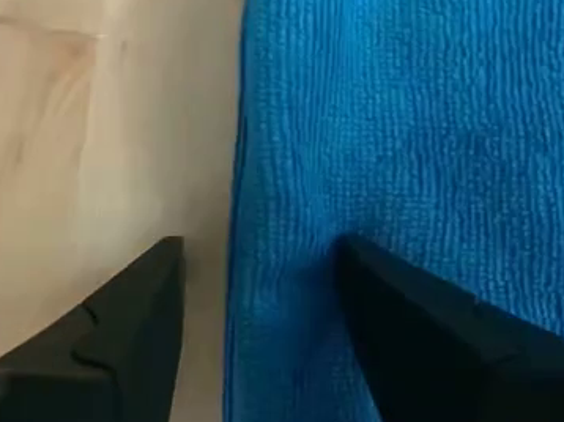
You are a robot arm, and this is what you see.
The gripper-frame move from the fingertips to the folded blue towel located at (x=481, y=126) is 1.5 inches right, 1.1 inches up and 0.0 inches forward.
